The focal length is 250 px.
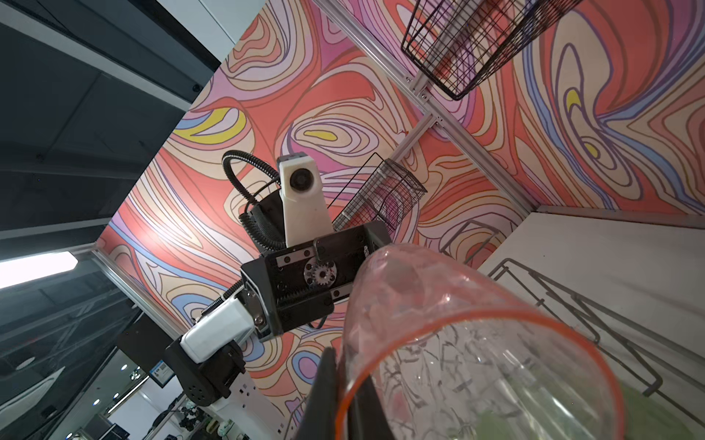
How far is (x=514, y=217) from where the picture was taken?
0.736 m

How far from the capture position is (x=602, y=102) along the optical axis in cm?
37.0

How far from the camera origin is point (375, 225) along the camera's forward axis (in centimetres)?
23.5

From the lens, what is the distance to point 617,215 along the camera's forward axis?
1.566ft

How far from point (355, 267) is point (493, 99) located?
0.517 metres

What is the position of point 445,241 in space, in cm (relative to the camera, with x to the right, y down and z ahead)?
(33.0, 6.4, 75.4)

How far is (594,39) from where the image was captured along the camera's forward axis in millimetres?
323

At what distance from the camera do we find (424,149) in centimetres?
73.2

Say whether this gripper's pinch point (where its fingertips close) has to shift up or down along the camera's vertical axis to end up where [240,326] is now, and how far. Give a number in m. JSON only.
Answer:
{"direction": "down", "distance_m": 0.096}

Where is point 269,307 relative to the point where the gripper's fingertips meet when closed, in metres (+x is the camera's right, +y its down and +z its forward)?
(-0.046, 0.006, 0.075)

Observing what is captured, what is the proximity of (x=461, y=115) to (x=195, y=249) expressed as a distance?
0.872m

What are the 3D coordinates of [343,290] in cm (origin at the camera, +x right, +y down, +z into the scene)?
(0.6, 6.7, 24.7)

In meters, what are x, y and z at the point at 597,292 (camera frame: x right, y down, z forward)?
(0.420, 0.111, 0.397)

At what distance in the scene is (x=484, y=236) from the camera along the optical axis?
0.746 m

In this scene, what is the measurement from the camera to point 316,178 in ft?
0.726

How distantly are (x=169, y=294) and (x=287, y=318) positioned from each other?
788 millimetres

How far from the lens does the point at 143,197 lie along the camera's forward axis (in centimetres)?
78.5

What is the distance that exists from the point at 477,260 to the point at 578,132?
1.348 ft

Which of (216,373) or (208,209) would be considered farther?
(208,209)

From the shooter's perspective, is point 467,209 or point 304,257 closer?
point 304,257

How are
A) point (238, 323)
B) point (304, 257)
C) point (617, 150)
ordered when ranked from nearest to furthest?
point (304, 257) → point (238, 323) → point (617, 150)

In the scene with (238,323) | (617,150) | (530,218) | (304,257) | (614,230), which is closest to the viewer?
(304,257)

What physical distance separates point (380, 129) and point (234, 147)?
0.447m

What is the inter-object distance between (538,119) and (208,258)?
0.917m

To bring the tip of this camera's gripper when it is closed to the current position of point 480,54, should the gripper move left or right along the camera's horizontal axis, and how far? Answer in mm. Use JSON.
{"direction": "right", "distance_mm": 273}

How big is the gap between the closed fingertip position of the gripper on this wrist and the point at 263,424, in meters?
0.488

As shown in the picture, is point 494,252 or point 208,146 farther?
point 208,146
